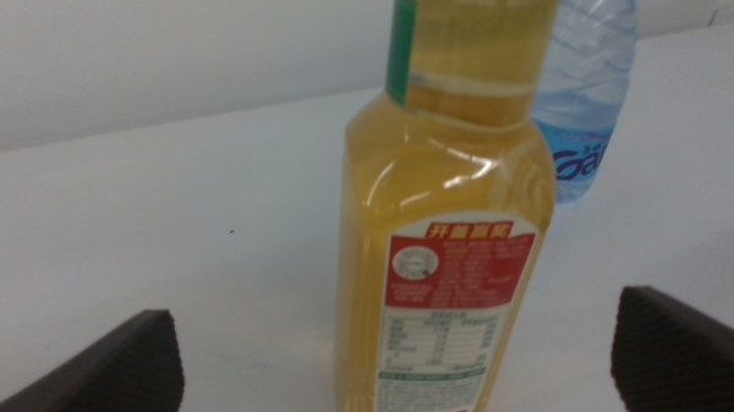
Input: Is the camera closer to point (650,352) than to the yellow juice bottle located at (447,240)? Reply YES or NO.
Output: YES
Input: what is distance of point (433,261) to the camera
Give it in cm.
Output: ~15.6 cm
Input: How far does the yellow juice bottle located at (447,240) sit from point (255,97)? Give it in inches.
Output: ~15.2 in
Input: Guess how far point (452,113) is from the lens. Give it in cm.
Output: ~16.3 cm
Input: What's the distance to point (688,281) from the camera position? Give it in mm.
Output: ~318 mm
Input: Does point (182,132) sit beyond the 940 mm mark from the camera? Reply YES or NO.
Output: NO
